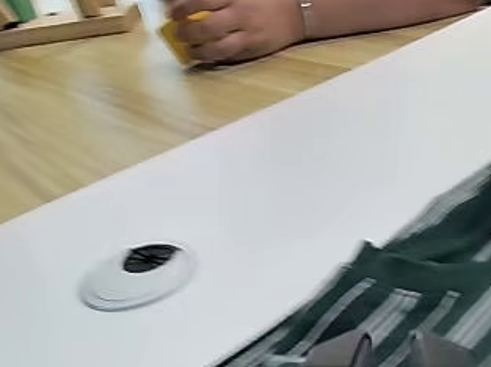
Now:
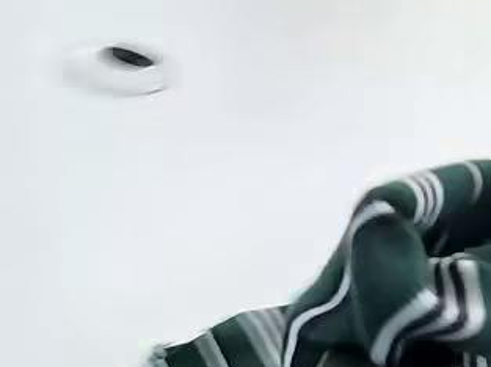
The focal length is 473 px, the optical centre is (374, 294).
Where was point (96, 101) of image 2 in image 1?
[118, 323]
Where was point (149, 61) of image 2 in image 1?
[168, 252]
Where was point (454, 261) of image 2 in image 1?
moved
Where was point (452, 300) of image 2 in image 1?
moved
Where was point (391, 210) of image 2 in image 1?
moved
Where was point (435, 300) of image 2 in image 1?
moved
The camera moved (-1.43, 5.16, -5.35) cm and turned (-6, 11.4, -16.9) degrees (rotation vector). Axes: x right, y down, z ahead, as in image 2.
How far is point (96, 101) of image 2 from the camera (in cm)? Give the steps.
Match in image 1: (118, 323)
Lens distortion: small
Without the rotation = (118, 323) rotated by (6, -11.4, 16.9) degrees = (-11, 172)
Parallax in x = -11 - 96 = -107 px
Pixels from centre = -11 - 374 = -385 px
Depth = (focal length * move right - pixels from centre * move ahead) / parallax = (473 * (-1.43) - (-385) * (-5.35)) / (-107) = (-676.39 - 2059.75) / (-107) = -2736.14 / (-107) = 25.6 cm
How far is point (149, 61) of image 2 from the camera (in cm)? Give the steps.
Match in image 1: (168, 252)
Lens distortion: small
Without the rotation = (168, 252) rotated by (6, -11.4, 16.9) degrees = (72, 112)
Parallax in x = 72 - 149 = -77 px
Pixels from centre = 72 - 374 = -302 px
Depth = (focal length * move right - pixels from centre * move ahead) / parallax = (473 * (-1.43) - (-302) * (-5.35)) / (-77) = (-676.39 - 1615.7) / (-77) = -2292.09 / (-77) = 29.8 cm
